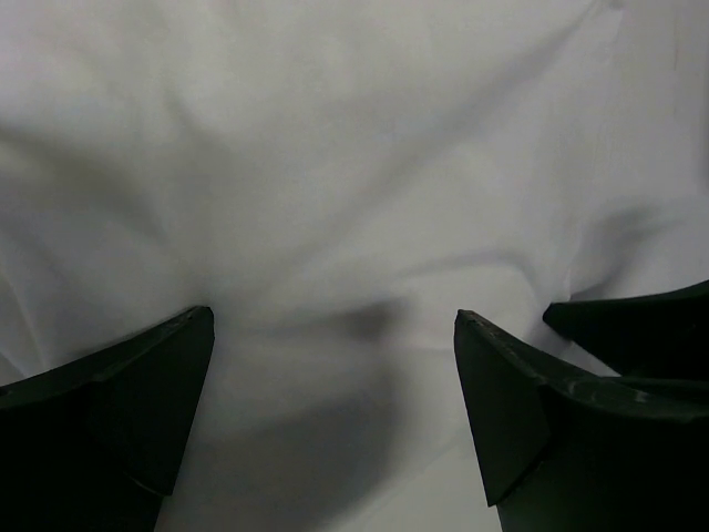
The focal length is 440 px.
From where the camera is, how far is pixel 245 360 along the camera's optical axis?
16.6 cm

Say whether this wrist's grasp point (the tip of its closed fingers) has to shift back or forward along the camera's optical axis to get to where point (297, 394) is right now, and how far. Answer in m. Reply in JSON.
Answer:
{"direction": "forward", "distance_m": 0.032}

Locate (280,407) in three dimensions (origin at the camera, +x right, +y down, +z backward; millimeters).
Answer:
(-27, 56, -179)

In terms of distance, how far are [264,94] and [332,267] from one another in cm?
6.9

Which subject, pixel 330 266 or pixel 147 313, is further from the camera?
pixel 330 266

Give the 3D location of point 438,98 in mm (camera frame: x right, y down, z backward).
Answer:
(40, -75, -190)

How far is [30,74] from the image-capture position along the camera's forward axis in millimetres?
116

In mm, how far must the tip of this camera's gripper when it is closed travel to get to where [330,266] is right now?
32

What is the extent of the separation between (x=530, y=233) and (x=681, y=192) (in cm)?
18.4

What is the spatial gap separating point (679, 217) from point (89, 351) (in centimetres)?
40.5

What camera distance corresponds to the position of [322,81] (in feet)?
0.53

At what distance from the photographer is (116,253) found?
0.14 meters

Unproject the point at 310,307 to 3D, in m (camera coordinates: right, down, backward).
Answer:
(-0.014, 0.015, -0.176)

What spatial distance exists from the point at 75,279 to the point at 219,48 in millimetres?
86

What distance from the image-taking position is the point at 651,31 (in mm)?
266

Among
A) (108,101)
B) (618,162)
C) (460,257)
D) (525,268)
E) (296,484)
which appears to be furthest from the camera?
(618,162)

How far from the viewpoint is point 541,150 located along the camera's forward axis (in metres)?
0.23

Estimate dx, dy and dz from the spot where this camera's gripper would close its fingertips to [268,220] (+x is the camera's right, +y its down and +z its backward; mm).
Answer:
(-23, -35, -10)

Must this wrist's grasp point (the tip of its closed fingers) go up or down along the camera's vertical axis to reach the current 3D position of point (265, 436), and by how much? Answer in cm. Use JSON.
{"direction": "down", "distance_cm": 5.1}

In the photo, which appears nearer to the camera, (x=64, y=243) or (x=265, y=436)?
(x=64, y=243)

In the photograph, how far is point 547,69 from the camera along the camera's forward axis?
22.3 cm

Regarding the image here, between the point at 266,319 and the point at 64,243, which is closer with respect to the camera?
the point at 64,243

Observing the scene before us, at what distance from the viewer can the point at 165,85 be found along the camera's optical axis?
0.13 meters

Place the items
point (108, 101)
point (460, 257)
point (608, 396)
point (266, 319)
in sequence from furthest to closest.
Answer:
point (460, 257), point (266, 319), point (108, 101), point (608, 396)

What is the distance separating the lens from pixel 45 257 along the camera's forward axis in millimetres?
126

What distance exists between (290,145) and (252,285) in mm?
53

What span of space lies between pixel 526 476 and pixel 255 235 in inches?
4.44
